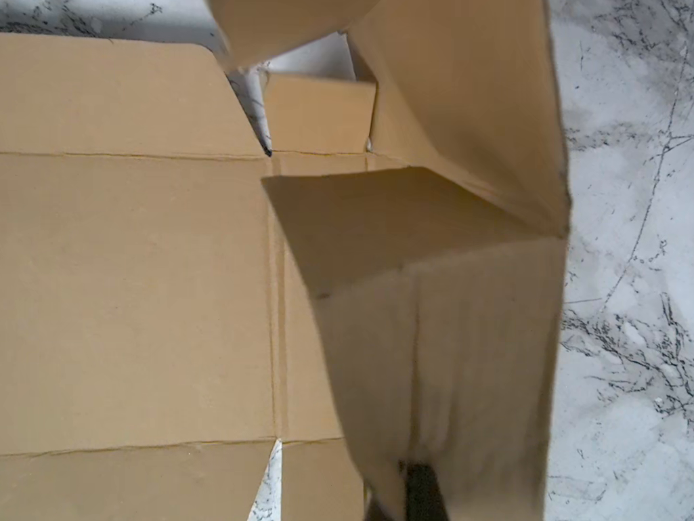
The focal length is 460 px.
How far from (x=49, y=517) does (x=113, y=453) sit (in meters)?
0.046

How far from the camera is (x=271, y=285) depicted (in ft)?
0.760

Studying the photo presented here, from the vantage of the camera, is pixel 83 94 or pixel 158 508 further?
pixel 158 508

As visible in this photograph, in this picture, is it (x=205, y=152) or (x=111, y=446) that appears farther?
(x=111, y=446)

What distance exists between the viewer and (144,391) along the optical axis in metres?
0.245

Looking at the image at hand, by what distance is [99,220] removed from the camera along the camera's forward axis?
0.725 ft

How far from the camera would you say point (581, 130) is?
0.220 meters

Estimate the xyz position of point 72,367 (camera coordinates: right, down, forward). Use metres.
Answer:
(-0.127, 0.046, 0.240)

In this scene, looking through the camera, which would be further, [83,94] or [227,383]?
[227,383]

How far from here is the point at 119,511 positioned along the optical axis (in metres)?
0.262

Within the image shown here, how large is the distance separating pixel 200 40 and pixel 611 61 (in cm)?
19.9

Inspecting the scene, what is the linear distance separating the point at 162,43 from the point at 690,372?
12.98 inches

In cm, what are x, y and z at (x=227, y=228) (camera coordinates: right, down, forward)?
(-5.4, -1.5, 22.4)

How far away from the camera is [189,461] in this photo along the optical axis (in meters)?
0.257

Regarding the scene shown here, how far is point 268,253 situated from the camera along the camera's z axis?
0.743ft

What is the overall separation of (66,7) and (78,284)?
112 mm

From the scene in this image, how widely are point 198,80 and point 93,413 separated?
0.159 metres

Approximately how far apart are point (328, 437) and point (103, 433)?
11.0 cm

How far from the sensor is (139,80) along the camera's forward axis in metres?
0.205

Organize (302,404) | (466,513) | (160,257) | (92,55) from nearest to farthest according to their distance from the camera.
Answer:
(466,513) < (92,55) < (160,257) < (302,404)

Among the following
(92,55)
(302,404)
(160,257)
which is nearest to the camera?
(92,55)

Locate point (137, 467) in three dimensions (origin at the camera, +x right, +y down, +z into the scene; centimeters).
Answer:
(-10.4, 9.8, 25.7)

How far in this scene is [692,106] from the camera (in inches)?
8.53
